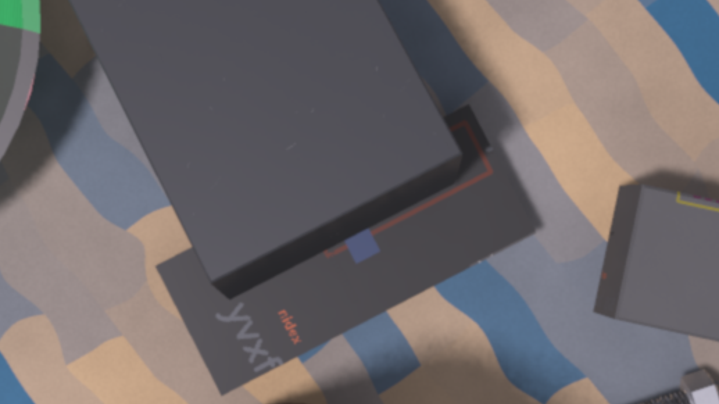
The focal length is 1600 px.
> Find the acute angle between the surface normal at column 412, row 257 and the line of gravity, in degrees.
0 deg.
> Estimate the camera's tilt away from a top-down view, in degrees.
3 deg.
